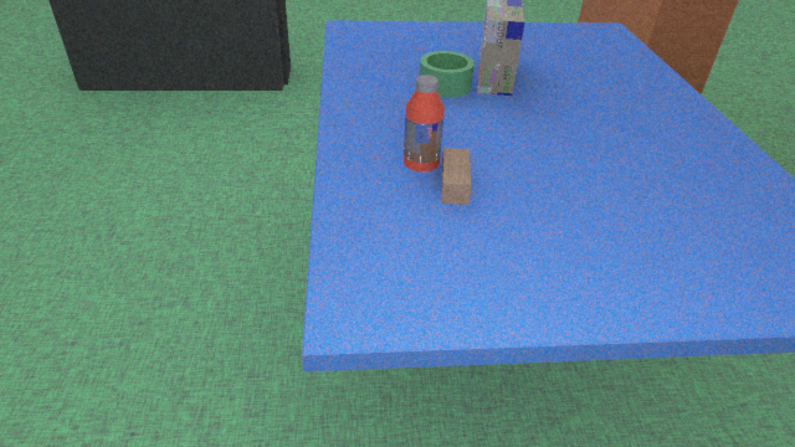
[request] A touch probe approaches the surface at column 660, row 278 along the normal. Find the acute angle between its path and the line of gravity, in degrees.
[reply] 0
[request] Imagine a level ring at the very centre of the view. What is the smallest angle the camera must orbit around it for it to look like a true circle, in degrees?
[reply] 52
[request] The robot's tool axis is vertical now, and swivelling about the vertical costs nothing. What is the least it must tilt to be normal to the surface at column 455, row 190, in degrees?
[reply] 89
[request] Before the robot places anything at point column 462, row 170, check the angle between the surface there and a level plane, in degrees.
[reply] 0
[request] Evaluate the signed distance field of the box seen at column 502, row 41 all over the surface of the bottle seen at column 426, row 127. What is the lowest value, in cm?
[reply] 24
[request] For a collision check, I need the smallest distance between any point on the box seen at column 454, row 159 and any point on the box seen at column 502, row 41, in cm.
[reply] 26
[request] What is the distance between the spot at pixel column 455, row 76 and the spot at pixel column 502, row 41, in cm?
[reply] 10
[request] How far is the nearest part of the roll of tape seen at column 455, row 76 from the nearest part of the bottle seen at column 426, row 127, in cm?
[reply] 20
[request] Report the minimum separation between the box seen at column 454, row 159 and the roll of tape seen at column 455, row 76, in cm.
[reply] 24
